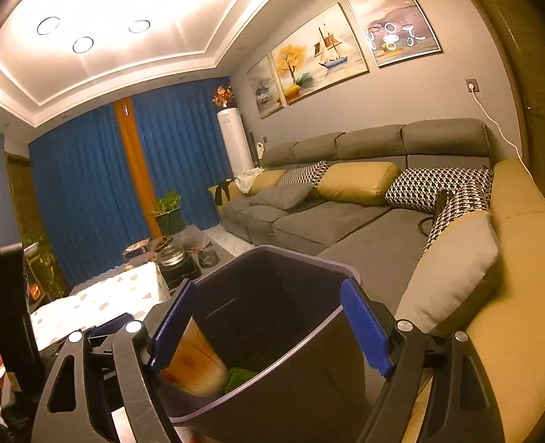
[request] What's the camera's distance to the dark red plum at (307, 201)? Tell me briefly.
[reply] This photo doesn't show any dark red plum.
[request] Determine whether point (238, 102) or point (357, 300) is closer to the camera. Use a full sentence.
[reply] Comparing point (238, 102) with point (357, 300), the nearer to the camera is point (357, 300).
